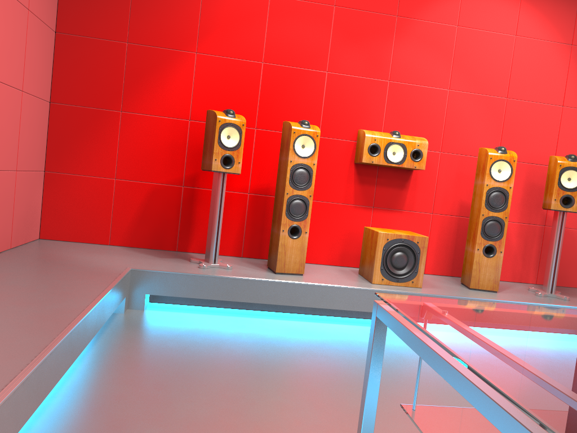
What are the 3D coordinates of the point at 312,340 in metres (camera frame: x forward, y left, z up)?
(2.84, -0.14, -0.70)

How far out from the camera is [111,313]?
2.55m

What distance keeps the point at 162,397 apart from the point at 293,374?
2.09 feet

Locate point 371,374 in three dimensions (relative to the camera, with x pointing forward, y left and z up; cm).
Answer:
(93, -15, -29)

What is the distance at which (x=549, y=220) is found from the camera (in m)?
4.20

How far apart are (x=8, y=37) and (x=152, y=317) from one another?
71.0 inches

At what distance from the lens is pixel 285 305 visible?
133 inches

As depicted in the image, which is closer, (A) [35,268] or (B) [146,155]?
(A) [35,268]

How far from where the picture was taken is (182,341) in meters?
2.57

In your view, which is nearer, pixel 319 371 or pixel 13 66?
pixel 319 371

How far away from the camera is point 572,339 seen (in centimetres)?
76

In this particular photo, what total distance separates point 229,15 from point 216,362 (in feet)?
8.48

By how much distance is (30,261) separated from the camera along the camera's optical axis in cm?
289

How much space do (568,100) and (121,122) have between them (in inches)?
141

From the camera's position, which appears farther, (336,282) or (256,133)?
(256,133)

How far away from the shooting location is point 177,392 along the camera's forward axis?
1981 mm

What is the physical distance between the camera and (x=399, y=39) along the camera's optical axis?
3911 mm

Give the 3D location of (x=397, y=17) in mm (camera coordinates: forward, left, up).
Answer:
(3895, -850, 1548)

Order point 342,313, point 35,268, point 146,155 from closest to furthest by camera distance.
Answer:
point 35,268 → point 342,313 → point 146,155

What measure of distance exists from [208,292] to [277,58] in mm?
1866

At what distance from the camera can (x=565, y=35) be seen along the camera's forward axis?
408 centimetres

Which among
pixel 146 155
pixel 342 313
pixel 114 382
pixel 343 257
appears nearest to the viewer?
pixel 114 382

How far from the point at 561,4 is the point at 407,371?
3356mm
